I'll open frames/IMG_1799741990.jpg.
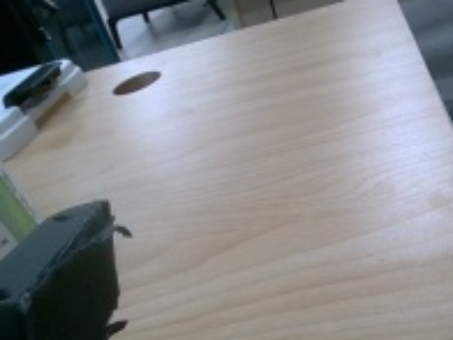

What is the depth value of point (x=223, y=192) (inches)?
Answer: 10.8 in.
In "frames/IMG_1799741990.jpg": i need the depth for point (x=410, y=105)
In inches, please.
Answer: 11.4 in.
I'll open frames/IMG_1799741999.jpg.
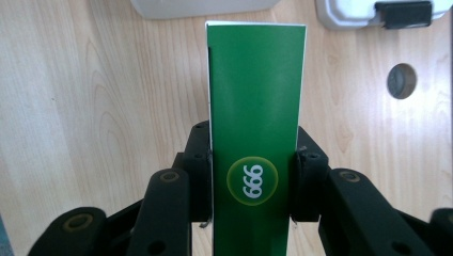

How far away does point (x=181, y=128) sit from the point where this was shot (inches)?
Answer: 10.6 in.
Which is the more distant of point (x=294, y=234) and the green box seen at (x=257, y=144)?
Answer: Point (x=294, y=234).
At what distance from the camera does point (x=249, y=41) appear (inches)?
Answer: 2.8 in.
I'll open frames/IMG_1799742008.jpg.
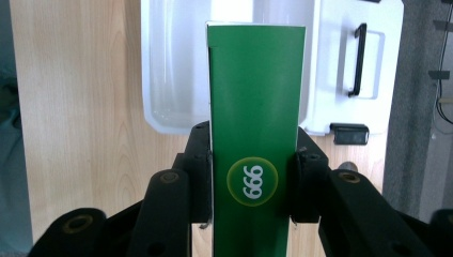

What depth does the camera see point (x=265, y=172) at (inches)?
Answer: 3.2 in.
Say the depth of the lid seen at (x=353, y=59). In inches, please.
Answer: 14.5 in.
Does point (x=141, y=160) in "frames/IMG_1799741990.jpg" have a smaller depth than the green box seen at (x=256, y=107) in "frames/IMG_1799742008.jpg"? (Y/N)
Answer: N.
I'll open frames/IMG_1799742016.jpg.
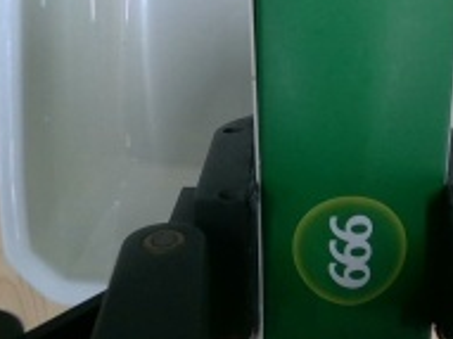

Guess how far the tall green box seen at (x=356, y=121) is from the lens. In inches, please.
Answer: 3.0 in.
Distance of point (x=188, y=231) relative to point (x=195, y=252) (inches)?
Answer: 0.2 in.
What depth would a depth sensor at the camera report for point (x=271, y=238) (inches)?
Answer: 3.3 in.
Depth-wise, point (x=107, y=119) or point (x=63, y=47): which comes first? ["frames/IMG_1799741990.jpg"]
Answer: Point (x=107, y=119).
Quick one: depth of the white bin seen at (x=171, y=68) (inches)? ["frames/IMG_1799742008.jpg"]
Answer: 13.3 in.
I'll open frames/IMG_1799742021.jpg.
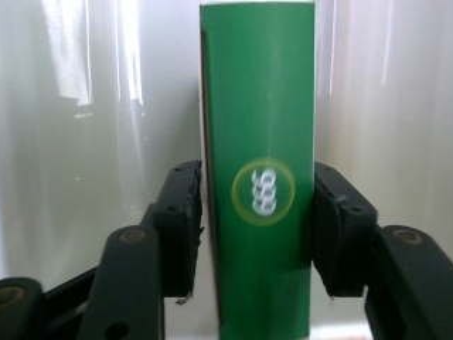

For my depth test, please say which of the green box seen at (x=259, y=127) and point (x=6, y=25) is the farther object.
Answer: Point (x=6, y=25).
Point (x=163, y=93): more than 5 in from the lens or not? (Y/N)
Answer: Y.
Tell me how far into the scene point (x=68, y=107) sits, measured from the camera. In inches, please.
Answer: 8.0 in.
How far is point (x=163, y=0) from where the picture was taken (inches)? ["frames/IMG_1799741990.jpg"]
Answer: 84.4 in.
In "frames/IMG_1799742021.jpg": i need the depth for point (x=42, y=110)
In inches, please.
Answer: 8.0 in.
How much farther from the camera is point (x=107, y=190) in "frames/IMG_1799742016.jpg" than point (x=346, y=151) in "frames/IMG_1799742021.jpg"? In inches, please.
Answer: 1.9 in.
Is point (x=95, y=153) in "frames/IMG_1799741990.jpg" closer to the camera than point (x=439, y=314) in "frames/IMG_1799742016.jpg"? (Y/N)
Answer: N.
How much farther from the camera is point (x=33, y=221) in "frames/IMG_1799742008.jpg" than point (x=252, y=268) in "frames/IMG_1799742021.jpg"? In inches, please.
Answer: 9.5 in.
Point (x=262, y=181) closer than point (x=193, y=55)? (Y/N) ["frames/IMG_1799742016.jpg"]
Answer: Y.
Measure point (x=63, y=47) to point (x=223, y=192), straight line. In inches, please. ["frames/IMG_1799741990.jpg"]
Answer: 72.7 in.
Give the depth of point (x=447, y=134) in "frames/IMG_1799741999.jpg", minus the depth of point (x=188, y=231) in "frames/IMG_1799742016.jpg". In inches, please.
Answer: 10.5 in.
